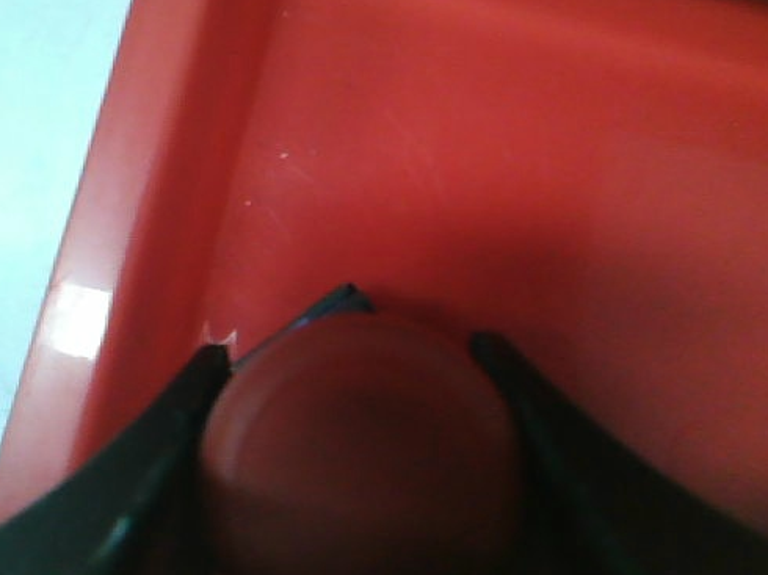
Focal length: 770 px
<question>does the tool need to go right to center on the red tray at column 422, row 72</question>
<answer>yes</answer>
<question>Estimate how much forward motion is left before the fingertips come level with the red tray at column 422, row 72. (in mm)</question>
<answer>72 mm</answer>
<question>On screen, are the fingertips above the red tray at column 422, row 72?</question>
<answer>no</answer>
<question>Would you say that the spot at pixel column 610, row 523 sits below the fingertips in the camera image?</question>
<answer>yes</answer>
